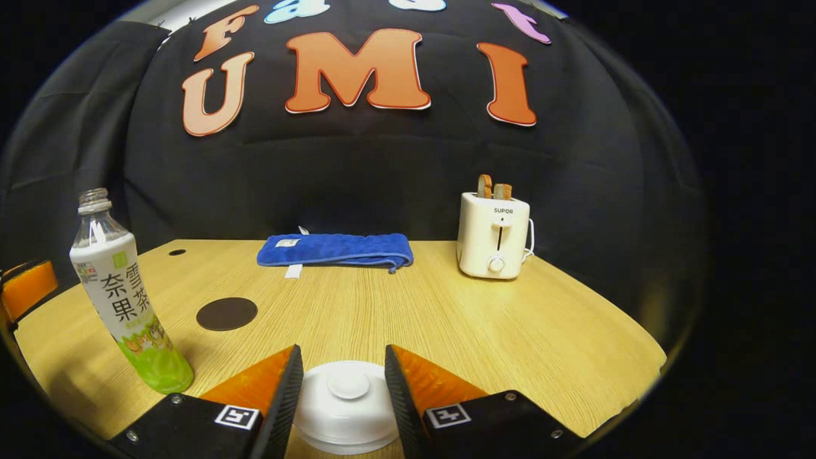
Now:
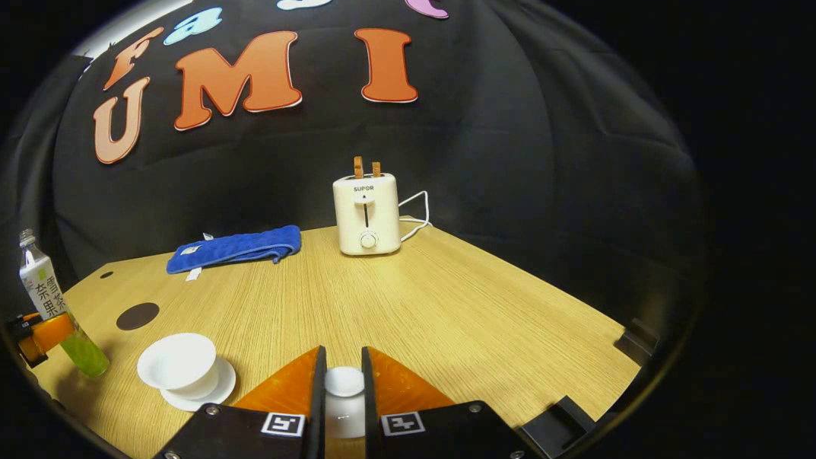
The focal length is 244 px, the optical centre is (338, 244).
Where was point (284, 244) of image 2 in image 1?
[400, 254]
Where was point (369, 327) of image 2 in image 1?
[517, 355]
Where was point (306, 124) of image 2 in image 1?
[429, 130]
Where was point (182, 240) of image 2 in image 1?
[274, 229]
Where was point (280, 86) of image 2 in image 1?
[409, 86]
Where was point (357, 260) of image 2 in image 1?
[479, 282]
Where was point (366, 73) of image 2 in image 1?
[490, 89]
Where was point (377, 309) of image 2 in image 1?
[518, 338]
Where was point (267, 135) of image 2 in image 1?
[390, 134]
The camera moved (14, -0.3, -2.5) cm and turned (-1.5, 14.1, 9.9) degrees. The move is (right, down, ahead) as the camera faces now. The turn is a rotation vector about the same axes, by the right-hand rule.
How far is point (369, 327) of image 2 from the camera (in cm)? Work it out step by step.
In image 1: (517, 355)
Lens distortion: too large to triangulate
Estimated depth: about 27.8 cm
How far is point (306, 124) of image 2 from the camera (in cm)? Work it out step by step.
In image 1: (429, 130)
Lens distortion: too large to triangulate
Estimated depth: about 62.8 cm
